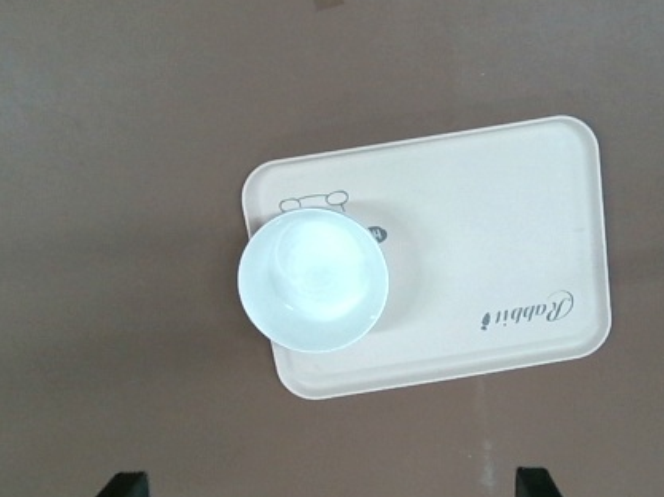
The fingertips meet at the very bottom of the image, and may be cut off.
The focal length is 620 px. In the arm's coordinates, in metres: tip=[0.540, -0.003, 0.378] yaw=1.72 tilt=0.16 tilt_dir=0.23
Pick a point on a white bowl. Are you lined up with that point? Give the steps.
White bowl: pixel (311, 268)
Going straight down, the gripper lands at: (355, 224)
Gap right in the picture ≈ -0.039 m
Gap up in the picture ≈ -0.046 m
Picture right, in the arm's axes = (cos(yaw), sin(yaw)) = (cos(1.72), sin(1.72)) = (-0.149, 0.989)
Picture up, in the arm's axes = (-sin(yaw), cos(yaw)) = (-0.989, -0.149)
Move = gap right × picture right + gap up × picture up = -0.039 × (-0.149, 0.989) + (-0.046) × (-0.989, -0.149) = (0.051, -0.032) m
Target = tip + move = (0.540, -0.003) + (0.051, -0.032) = (0.591, -0.035) m
Length of the move = √(0.051² + (-0.032)²) = 0.060 m
Lined up (within 0.02 m)? 0.060 ≥ 0.02, so no
